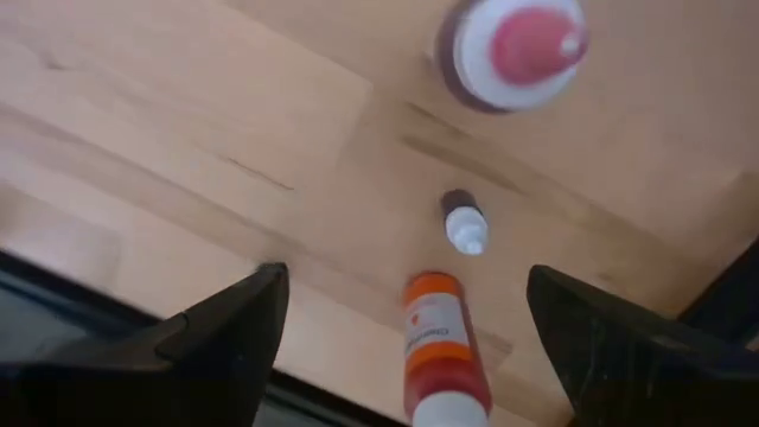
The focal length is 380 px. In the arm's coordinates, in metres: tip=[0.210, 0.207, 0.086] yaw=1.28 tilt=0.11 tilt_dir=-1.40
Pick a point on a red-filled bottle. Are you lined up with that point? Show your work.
Red-filled bottle: pixel (446, 392)
Spot straight below the gripper: (417, 173)
Error right in the picture ~ 0.014 m
Error up in the picture ~ -0.057 m
Picture right, in the arm's axes = (cos(yaw), sin(yaw)) = (cos(1.28), sin(1.28)) = (0.287, 0.958)
Picture up, in the arm's axes = (-sin(yaw), cos(yaw)) = (-0.958, 0.287)
Move = error right * picture right + error up * picture up = 0.014 * (0.287, 0.958) + (-0.057) * (-0.958, 0.287) = (0.059, -0.003) m
Target = tip + move = (0.210, 0.207) + (0.059, -0.003) = (0.269, 0.204) m
Distance to move = sqrt(0.059**2 + (-0.003)**2) = 0.059 m
Lined up (within 0.02 m)? 0.059 >= 0.02, so no
